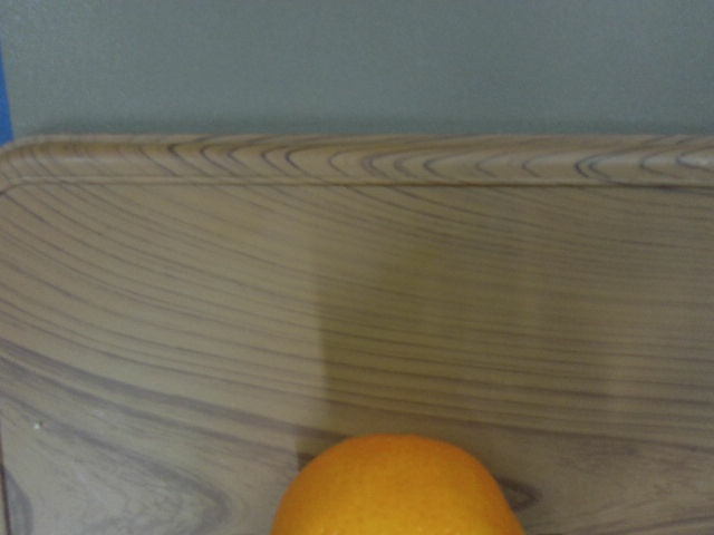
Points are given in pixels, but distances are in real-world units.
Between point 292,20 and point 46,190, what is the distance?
89mm

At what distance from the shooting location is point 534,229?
0.488 feet

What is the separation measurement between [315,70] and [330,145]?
0.024 meters

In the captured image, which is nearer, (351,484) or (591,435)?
(351,484)

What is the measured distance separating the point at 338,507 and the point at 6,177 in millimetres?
134

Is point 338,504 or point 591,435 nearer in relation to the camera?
point 338,504

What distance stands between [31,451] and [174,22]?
142 millimetres

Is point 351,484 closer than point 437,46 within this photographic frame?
Yes

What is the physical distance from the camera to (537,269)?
15.0cm

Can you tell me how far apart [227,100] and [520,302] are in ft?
0.349

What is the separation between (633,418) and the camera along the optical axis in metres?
0.156

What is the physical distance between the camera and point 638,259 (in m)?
0.149

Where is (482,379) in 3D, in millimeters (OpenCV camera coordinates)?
(38, 33, 156)

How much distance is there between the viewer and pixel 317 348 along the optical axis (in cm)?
15.7

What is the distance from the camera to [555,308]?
152mm

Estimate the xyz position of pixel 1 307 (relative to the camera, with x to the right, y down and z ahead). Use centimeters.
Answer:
(-11.0, 1.1, 15.9)

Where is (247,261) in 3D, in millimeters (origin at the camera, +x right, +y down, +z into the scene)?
(-33, -3, 154)

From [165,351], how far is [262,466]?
0.047 meters

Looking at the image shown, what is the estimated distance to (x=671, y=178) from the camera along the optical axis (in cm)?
14.5

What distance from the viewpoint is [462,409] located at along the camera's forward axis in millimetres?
158

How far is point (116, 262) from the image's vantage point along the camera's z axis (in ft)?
0.510
